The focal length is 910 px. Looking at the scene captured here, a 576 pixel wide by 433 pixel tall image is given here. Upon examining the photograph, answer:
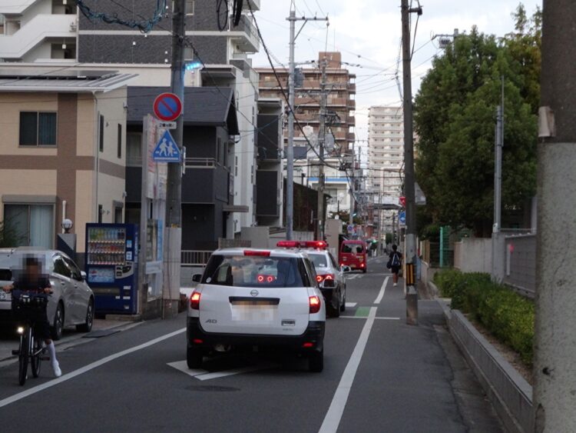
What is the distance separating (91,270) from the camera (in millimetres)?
21234

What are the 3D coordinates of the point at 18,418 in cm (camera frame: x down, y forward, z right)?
(204, 919, -272)

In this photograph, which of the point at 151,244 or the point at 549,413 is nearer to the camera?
the point at 549,413

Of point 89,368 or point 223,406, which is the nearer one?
point 223,406

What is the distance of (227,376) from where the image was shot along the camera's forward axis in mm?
12359

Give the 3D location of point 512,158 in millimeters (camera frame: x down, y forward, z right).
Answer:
(-2671, 41719, 10281)

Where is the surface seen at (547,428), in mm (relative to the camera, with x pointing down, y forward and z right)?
(1154, 4961, 1415)

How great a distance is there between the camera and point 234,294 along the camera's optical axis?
12.2 meters

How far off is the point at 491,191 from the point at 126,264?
25.2 metres

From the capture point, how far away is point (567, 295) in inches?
194

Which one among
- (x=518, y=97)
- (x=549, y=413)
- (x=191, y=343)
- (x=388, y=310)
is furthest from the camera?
(x=518, y=97)

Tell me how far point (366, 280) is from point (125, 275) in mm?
31244

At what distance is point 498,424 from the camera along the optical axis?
385 inches

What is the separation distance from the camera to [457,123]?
42000mm

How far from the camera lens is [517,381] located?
933 centimetres

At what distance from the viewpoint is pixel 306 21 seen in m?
48.7

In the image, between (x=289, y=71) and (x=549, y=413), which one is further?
(x=289, y=71)

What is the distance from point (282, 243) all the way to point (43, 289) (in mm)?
13170

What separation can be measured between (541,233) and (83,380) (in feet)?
26.7

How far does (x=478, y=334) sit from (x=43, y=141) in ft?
70.6

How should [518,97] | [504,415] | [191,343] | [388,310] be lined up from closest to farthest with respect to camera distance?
[504,415] < [191,343] < [388,310] < [518,97]

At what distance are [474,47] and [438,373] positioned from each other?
33.6 m

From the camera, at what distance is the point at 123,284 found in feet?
69.7
